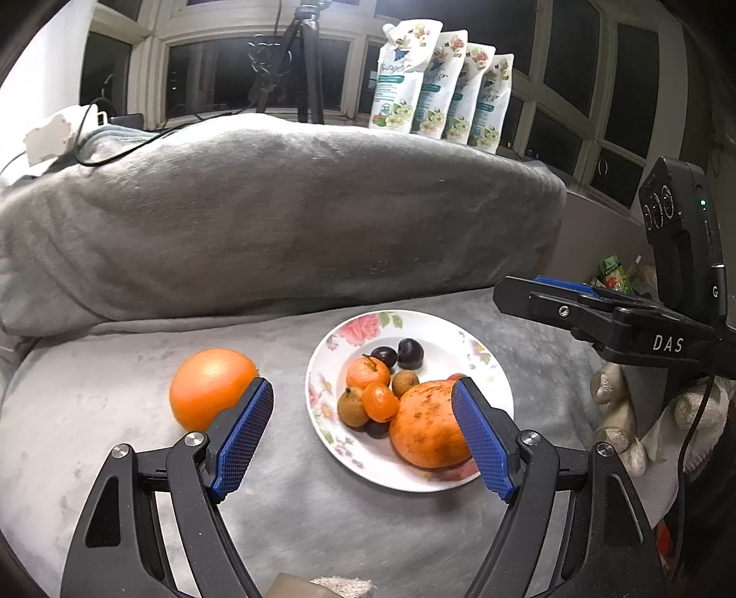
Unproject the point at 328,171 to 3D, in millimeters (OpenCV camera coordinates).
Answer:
(-30, -118, 227)

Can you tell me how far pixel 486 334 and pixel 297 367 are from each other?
22.8 cm

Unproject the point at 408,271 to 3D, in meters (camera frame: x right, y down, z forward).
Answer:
(0.056, -0.043, 0.344)

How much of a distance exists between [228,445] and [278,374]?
0.178 meters

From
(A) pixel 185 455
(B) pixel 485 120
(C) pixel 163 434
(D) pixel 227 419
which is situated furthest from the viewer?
(B) pixel 485 120

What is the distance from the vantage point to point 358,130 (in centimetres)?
23.3

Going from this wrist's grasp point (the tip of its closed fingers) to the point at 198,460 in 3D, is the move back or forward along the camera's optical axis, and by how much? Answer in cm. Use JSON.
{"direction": "back", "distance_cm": 6.5}

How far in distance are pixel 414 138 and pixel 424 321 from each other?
193mm

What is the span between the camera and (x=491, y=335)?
32.6 cm

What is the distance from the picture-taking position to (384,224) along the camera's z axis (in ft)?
0.935

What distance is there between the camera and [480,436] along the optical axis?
84mm

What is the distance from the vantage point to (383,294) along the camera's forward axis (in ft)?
1.150

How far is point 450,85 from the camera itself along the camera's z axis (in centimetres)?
34.9

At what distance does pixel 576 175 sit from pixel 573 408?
1.916 meters

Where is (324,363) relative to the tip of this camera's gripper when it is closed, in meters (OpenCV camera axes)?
(-0.032, 0.013, 0.102)

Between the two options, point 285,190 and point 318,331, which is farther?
point 318,331

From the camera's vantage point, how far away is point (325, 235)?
264 millimetres

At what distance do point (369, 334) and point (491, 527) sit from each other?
0.209 meters

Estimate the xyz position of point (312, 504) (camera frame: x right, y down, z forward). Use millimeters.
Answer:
(-35, 140, 162)

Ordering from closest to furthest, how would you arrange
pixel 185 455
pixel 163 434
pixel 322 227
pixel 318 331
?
pixel 185 455, pixel 163 434, pixel 322 227, pixel 318 331

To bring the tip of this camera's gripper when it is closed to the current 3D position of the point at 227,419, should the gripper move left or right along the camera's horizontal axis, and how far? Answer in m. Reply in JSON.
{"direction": "left", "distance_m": 0.046}

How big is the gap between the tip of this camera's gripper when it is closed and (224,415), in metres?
0.066

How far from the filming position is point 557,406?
243mm

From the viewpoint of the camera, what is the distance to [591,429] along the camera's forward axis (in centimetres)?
21.2

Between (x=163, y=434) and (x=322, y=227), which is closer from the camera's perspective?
(x=163, y=434)

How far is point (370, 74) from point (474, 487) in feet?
3.705
